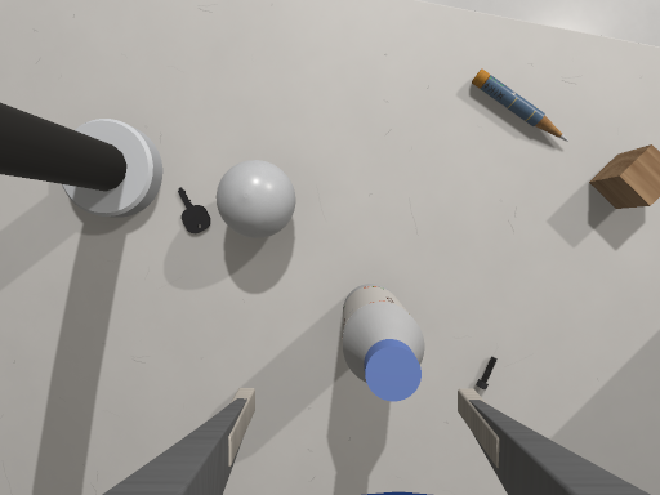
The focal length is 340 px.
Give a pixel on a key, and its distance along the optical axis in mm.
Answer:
(194, 214), 330 mm

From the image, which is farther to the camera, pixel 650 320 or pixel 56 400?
pixel 56 400

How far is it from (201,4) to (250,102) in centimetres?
10.3

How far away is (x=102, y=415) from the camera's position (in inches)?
13.60

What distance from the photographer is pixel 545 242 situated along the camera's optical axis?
1.056ft

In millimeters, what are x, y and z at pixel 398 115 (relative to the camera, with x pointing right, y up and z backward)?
(65, 124, -322)

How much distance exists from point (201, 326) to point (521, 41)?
404 millimetres

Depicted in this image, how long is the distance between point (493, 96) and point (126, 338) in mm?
418

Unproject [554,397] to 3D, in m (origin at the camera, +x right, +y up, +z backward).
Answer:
(0.214, -0.143, -0.327)

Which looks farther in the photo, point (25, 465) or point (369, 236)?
point (25, 465)

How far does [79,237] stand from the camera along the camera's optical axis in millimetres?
339

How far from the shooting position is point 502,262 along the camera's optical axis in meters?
0.32

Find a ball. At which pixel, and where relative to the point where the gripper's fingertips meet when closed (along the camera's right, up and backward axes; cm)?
(255,199), offset (-6.8, 10.3, -11.7)

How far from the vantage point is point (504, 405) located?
33.0 cm

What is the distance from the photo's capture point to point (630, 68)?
0.31m

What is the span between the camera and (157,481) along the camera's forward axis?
0.08 metres

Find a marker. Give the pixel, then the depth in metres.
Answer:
[514,103], 0.306 metres

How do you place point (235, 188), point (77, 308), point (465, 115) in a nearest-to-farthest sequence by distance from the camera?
1. point (235, 188)
2. point (465, 115)
3. point (77, 308)

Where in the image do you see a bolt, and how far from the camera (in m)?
[486, 374], 0.322 m

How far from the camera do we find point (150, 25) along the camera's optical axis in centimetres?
32.8

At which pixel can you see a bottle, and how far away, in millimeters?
(382,333), 205 millimeters

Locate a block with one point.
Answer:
[630,178]

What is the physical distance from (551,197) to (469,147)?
0.291 feet
